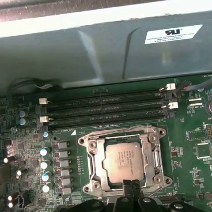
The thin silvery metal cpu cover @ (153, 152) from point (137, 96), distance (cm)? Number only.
6.6
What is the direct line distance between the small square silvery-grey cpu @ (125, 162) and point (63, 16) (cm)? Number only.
16.6
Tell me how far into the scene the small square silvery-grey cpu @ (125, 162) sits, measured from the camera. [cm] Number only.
19.4
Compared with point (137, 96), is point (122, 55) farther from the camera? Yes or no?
no
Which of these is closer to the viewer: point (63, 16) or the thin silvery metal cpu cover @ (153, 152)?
point (63, 16)
